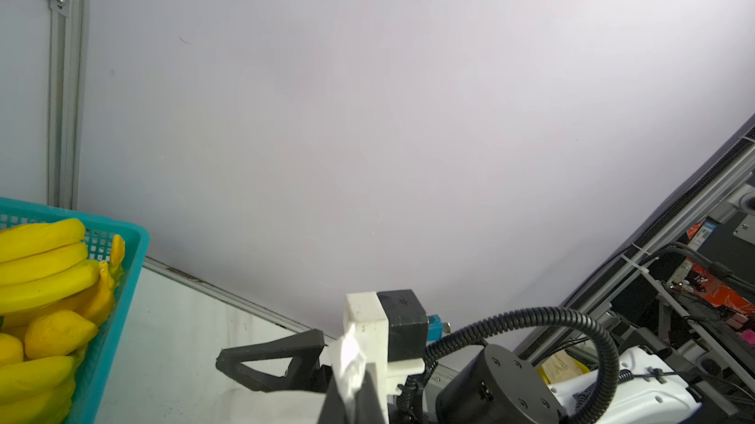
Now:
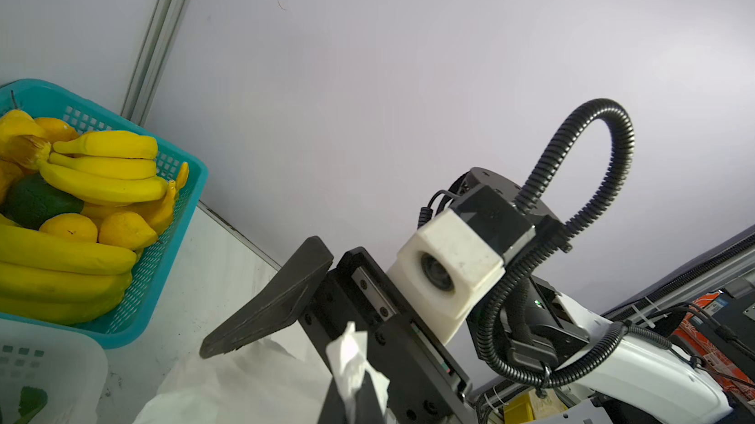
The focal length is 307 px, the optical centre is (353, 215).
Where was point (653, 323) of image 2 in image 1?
[646, 268]
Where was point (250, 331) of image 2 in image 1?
moved
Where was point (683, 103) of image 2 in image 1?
[625, 40]
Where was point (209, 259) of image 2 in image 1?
[173, 326]
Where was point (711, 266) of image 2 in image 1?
[690, 197]
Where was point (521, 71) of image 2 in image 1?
[452, 47]
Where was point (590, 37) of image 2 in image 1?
out of view
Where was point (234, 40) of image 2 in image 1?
[145, 87]
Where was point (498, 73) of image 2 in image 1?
[428, 55]
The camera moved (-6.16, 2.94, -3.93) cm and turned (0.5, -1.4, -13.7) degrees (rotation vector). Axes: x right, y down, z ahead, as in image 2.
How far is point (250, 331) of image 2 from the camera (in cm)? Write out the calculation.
Same point in image 1: it moved, so can't triangulate
Estimated depth ≈ 16.4 cm
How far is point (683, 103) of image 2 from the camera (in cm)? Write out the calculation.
Same point in image 1: (625, 40)
Lens distortion: small, but non-square pixels can throw off triangulation
Estimated depth ≈ 46.8 cm
